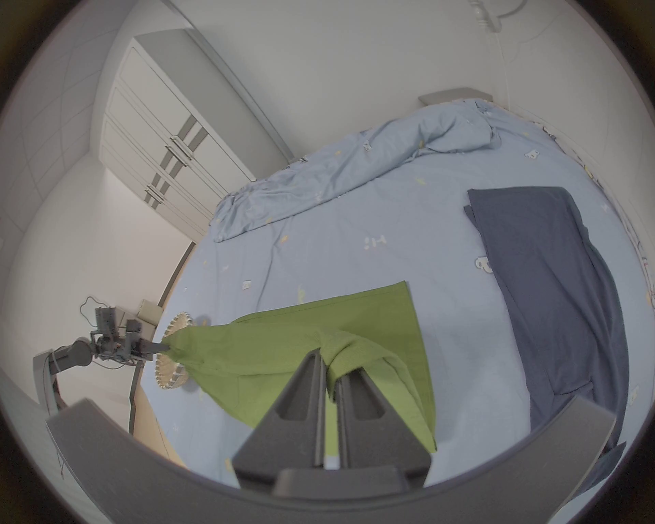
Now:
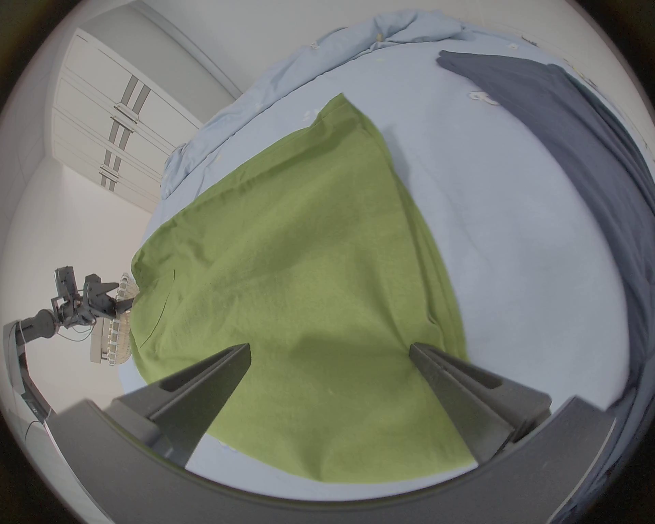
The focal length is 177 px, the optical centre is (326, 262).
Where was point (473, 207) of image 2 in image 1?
[450, 353]
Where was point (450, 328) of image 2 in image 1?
[428, 401]
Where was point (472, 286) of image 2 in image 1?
[439, 386]
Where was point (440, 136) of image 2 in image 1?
[447, 304]
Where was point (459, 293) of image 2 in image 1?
[434, 388]
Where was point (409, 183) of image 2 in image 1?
[425, 334]
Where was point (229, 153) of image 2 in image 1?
[297, 241]
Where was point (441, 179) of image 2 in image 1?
[439, 335]
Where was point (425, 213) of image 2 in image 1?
[428, 352]
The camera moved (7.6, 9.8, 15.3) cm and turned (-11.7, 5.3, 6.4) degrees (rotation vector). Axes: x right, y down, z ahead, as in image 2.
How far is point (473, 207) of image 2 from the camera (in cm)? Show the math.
In image 1: (450, 353)
Lens distortion: too large to triangulate
Estimated depth: about 8.7 cm
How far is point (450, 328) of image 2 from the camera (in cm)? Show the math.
In image 1: (428, 401)
Lens distortion: too large to triangulate
Estimated depth: about 7.2 cm
